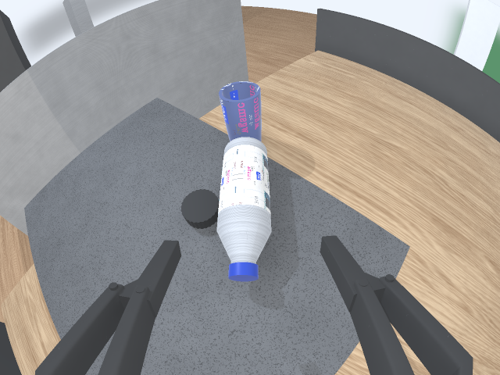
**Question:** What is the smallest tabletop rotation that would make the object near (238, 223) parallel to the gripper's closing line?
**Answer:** 88 degrees

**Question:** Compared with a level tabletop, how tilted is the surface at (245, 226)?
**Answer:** 28 degrees

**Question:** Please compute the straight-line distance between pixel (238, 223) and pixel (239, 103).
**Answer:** 6in

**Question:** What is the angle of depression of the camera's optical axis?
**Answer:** 54 degrees

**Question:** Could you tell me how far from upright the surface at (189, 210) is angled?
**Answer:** 90 degrees

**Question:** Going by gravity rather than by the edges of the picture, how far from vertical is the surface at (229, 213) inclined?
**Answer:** 64 degrees

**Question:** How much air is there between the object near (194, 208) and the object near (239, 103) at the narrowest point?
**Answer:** 4in

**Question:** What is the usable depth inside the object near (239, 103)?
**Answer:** 4in

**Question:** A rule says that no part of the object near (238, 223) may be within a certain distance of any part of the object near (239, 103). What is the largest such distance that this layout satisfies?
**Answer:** 1in

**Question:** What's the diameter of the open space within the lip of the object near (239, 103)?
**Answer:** 2in

